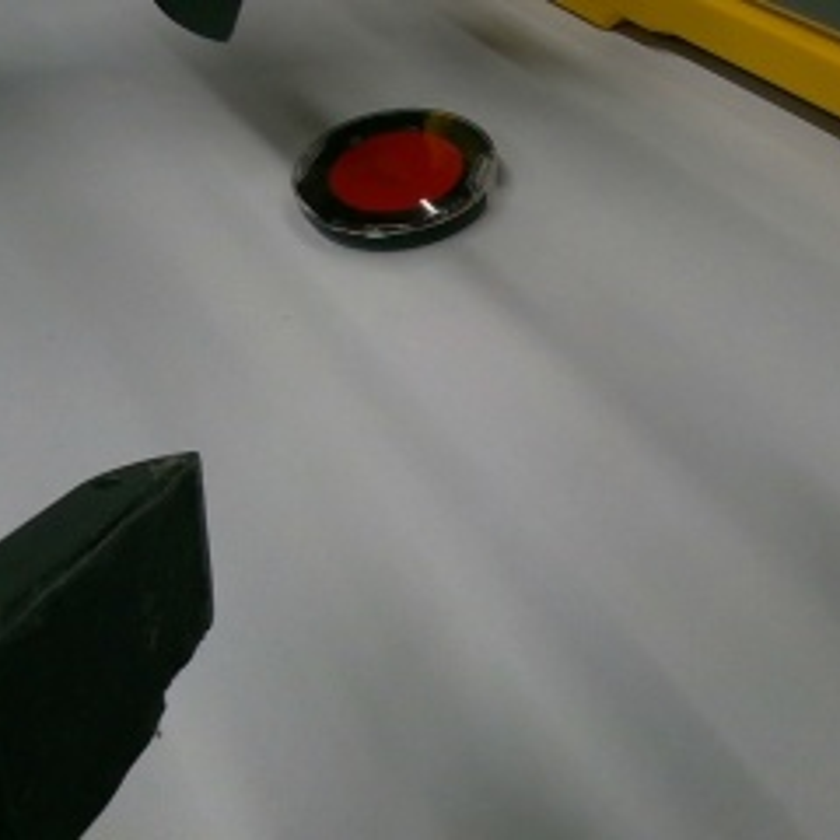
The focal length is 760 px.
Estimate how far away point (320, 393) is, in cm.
18.6
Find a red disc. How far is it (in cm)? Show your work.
Location: (397, 169)
Edges: (330, 171), (463, 171)
Apparent span = 463 − 330 = 133 px
Physical span ≈ 4.1 cm
Distance = focal length × physical span ÷ apparent span = 760 × 4.1 ÷ 133 = 23.4 cm
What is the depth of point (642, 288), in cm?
20.2
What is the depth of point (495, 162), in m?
0.225
